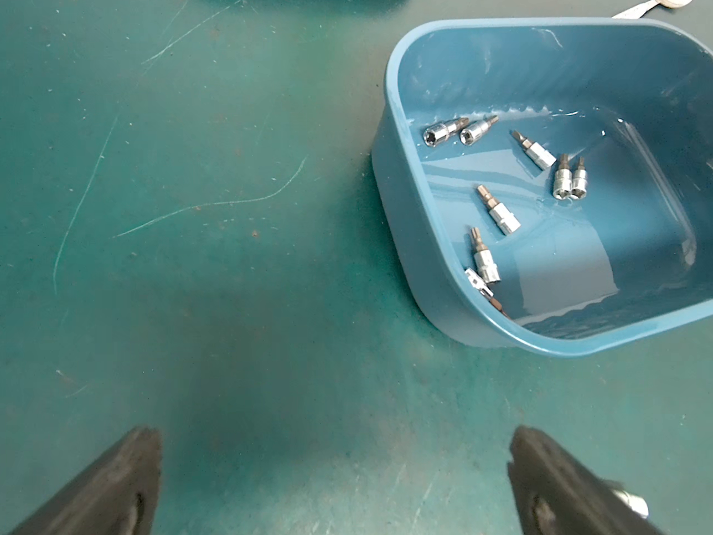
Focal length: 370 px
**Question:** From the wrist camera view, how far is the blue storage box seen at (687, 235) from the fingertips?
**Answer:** 29.4 centimeters

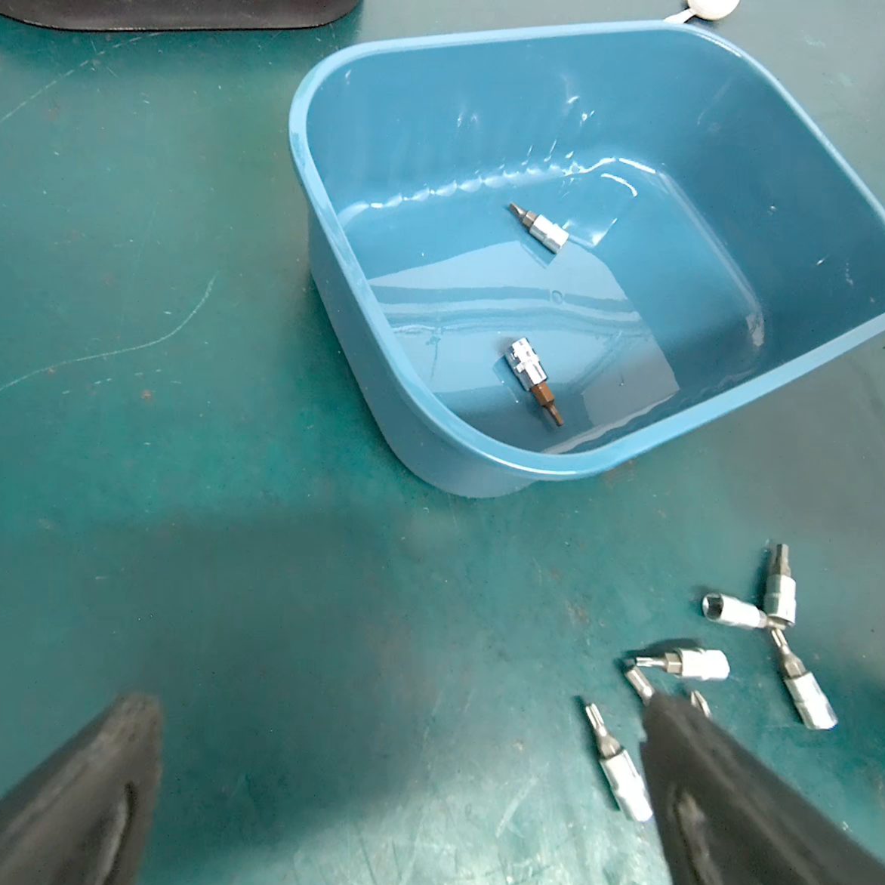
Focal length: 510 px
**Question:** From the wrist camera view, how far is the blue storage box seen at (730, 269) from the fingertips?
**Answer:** 28.1 centimeters

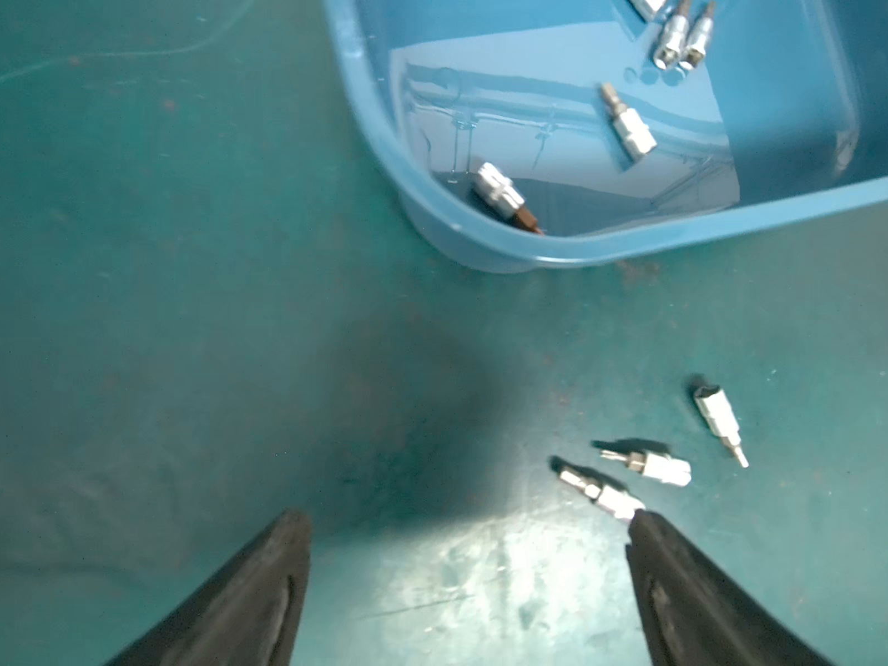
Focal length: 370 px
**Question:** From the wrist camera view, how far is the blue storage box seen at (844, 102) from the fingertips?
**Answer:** 24.4 centimeters

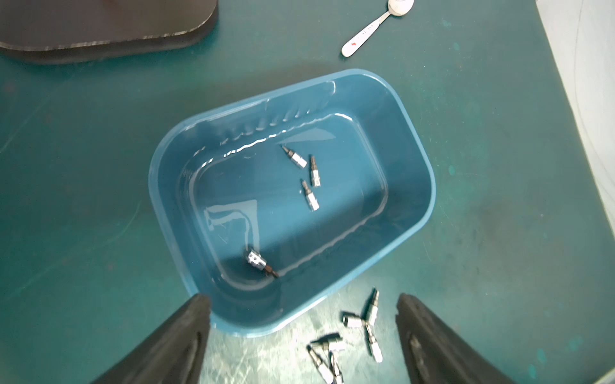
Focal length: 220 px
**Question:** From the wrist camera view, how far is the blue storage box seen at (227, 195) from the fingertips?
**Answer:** 15.5 centimeters

